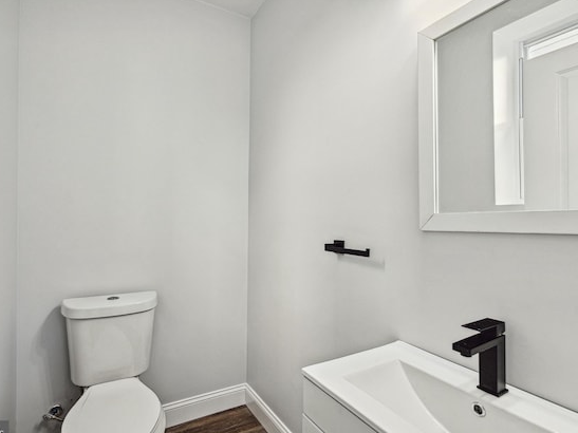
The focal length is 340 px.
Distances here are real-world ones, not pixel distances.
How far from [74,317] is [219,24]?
1.86 m

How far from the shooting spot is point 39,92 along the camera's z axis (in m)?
1.60

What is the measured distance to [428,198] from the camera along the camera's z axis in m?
1.04

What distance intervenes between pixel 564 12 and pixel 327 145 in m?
0.86

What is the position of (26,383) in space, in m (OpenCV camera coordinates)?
(-1.27, 0.81, 1.58)

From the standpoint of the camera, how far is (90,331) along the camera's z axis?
155 cm

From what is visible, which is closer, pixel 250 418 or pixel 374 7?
pixel 374 7

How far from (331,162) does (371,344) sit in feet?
2.47

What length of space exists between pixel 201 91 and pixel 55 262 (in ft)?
4.09

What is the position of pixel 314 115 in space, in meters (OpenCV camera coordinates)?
(0.12, -0.47, 1.59)

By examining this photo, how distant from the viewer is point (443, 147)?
1.03m

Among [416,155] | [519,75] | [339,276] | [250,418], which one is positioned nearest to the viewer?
[519,75]

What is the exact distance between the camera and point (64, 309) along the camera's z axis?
5.04 feet

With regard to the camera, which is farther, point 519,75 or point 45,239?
point 45,239

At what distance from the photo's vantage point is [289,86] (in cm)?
179

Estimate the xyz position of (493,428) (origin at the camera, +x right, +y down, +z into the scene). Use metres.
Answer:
(0.45, 0.47, 0.76)

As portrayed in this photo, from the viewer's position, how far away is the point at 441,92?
103cm

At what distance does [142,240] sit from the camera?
1.85m

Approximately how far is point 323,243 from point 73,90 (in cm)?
148

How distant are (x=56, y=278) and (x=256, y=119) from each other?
55.7 inches

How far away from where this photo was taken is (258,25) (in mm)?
2124

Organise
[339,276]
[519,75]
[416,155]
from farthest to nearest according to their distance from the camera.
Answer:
[339,276]
[416,155]
[519,75]

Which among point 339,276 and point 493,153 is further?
point 339,276
